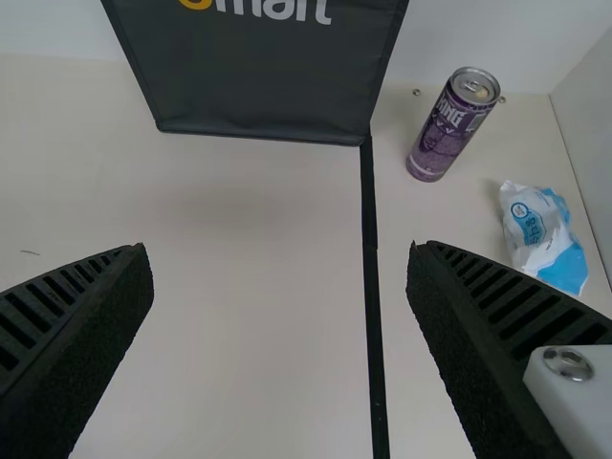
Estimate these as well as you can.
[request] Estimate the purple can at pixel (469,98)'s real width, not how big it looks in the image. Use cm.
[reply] 5.3 cm
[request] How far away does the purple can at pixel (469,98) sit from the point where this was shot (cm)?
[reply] 39.4 cm
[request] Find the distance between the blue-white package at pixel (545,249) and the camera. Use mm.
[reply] 430 mm
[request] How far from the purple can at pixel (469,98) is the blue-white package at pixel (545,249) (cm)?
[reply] 19.6 cm
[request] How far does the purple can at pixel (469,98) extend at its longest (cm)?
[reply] 15.3 cm
